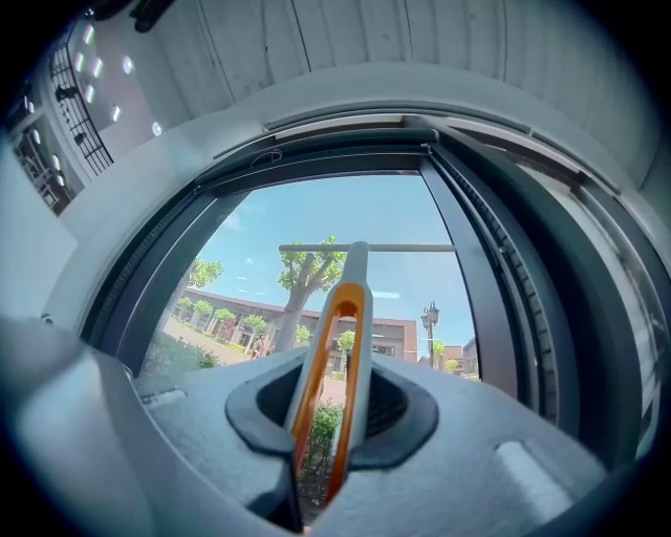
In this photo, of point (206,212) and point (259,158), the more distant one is point (206,212).
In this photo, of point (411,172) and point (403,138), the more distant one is point (411,172).
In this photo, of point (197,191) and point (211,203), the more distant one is point (211,203).
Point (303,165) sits 369 millimeters from the camera.
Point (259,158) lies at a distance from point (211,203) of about 336 millimeters.
